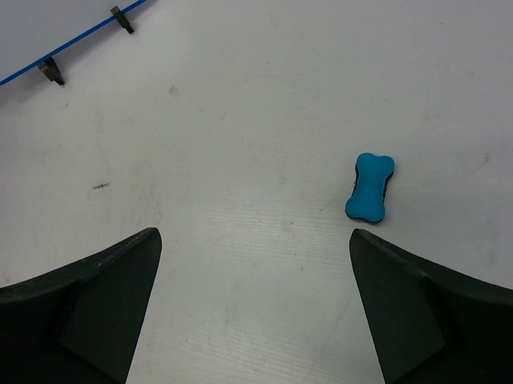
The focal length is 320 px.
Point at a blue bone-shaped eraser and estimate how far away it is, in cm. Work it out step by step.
Pixel: (370, 187)
Edges: (363, 220), (376, 155)
Span in pixels = √((376 − 363)² + (220 − 155)²) = 66 px
Actual span ≈ 6.9 cm
Distance from the camera = focal length × actual span ÷ span in pixels = 320 × 6.9 ÷ 66 = 33.5 cm
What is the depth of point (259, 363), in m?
0.323
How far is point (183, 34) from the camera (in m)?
0.473
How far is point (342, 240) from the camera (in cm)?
33.2
